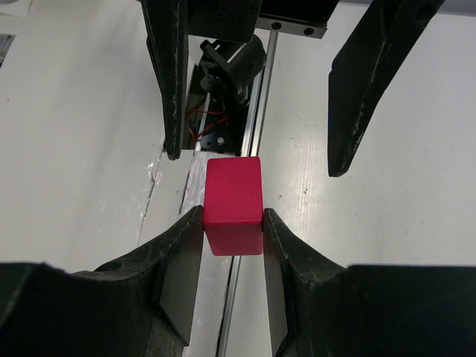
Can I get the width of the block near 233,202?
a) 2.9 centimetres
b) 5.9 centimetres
a
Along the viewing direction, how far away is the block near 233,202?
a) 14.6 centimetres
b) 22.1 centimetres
a
